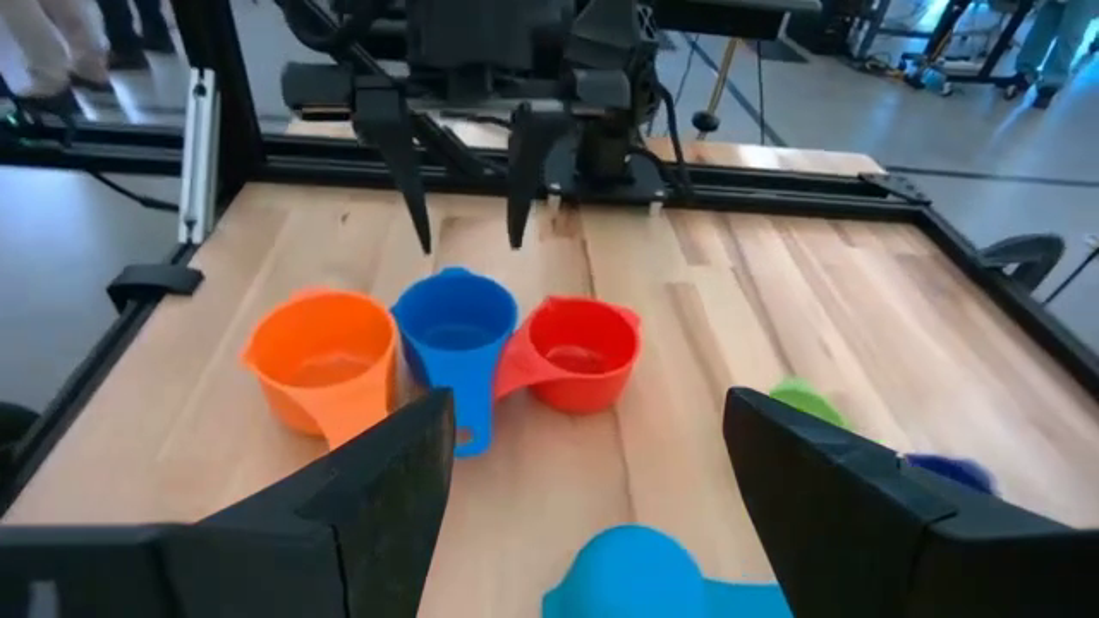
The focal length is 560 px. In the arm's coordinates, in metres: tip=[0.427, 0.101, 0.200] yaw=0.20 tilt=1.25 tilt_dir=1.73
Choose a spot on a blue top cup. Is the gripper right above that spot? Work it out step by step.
Blue top cup: at (455, 311)
Where the gripper would land: below the image
Gap right in the image ≈ -0.059 m
Gap up in the image ≈ 0.246 m
Image right, in the arm's axes = (cos(yaw), sin(yaw)) = (cos(0.20), sin(0.20)) = (0.980, 0.199)
Image up, in the arm's axes = (-sin(yaw), cos(yaw)) = (-0.199, 0.980)
Move = gap right * image right + gap up * image up = -0.059 * (0.980, 0.199) + 0.246 * (-0.199, 0.980) = (-0.107, 0.229) m
Target = tip + move = (0.427, 0.101) + (-0.107, 0.229) = (0.320, 0.330) m
Distance to move = sqrt((-0.107)^2 + 0.229^2) = 0.253 m
Lined up (within 0.02 m)? 0.253 >= 0.02, so no
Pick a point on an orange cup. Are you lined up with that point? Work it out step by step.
Orange cup: at (321, 345)
Where the gripper would land: below the image
Gap right in the image ≈ -0.146 m
Gap up in the image ≈ 0.209 m
Image right, in the arm's axes = (cos(yaw), sin(yaw)) = (cos(0.20), sin(0.20)) = (0.980, 0.199)
Image up, in the arm's axes = (-sin(yaw), cos(yaw)) = (-0.199, 0.980)
Move = gap right * image right + gap up * image up = -0.146 * (0.980, 0.199) + 0.209 * (-0.199, 0.980) = (-0.185, 0.176) m
Target = tip + move = (0.427, 0.101) + (-0.185, 0.176) = (0.242, 0.277) m
Distance to move = sqrt((-0.185)^2 + 0.176^2) = 0.255 m
Lined up (within 0.02 m)? 0.255 >= 0.02, so no
